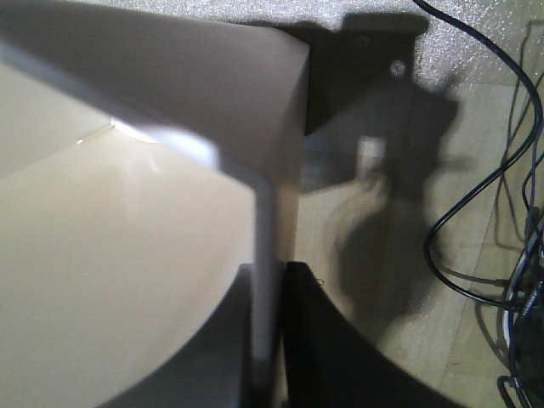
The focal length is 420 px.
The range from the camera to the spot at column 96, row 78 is nine centimetres.
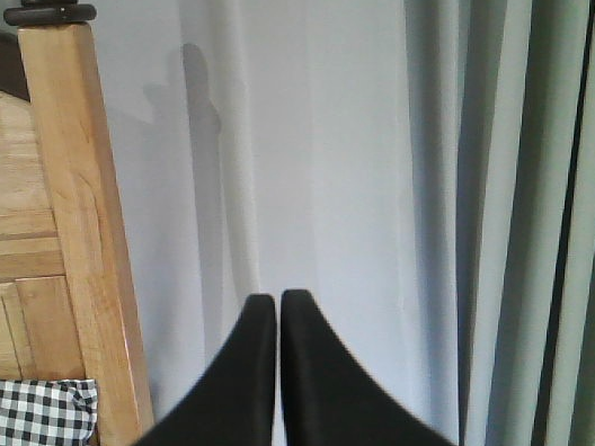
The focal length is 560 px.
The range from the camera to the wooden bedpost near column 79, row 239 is sixty-six centimetres.
